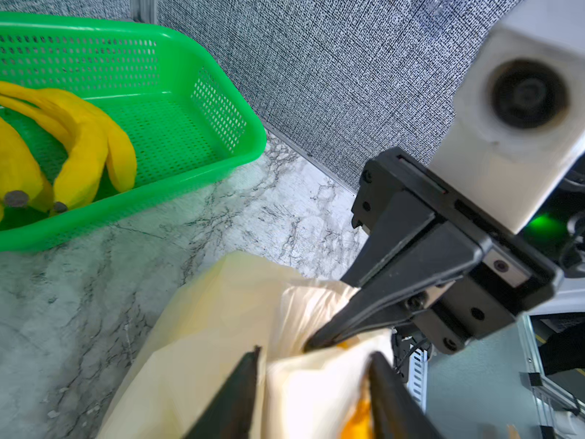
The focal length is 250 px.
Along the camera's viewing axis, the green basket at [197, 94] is 46.8 cm out.
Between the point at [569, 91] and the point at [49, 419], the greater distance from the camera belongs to the point at [49, 419].
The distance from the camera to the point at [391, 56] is 45.3 cm.
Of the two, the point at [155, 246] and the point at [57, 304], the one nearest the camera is the point at [57, 304].
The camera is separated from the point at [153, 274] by 33.4 cm.
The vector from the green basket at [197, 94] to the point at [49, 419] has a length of 45.4 cm.
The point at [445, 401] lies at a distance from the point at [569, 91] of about 57.3 cm.
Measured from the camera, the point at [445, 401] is 44.2 cm away.
